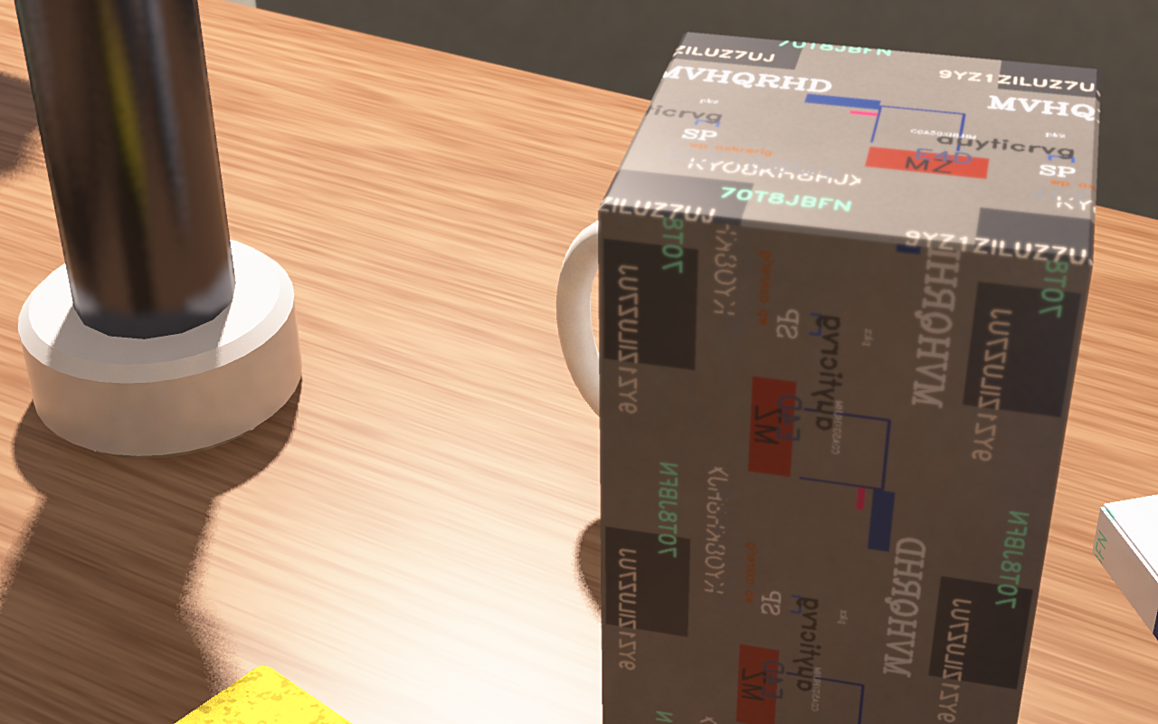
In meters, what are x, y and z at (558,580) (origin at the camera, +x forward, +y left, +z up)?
(0.524, 0.006, -0.062)

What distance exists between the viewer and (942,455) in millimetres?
282

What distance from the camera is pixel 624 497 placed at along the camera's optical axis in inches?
11.89

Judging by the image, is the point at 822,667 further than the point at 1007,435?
Yes

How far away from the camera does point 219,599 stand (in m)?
0.519

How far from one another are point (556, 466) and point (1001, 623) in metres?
0.281

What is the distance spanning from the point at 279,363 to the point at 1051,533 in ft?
0.787

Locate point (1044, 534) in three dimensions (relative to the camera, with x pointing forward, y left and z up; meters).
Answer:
(0.286, -0.072, -0.026)

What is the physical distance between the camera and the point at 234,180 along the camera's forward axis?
2.372ft

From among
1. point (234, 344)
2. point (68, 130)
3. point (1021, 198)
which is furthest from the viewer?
point (234, 344)

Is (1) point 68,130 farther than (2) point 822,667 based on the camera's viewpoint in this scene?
Yes

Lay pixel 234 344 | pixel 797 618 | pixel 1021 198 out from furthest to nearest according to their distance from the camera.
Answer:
pixel 234 344 > pixel 797 618 > pixel 1021 198

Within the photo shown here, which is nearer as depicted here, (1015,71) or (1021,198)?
(1021,198)

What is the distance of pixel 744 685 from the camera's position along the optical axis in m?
0.318

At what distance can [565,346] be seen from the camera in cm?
53.7

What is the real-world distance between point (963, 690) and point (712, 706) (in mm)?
44

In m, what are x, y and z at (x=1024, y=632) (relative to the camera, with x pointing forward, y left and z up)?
(0.297, -0.071, -0.043)

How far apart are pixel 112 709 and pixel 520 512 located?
0.131m

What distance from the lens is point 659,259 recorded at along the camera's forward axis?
275mm

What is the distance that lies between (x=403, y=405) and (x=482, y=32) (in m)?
0.450

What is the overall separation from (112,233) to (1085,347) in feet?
1.036

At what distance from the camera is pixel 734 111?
0.977 ft

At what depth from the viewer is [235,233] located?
688 mm
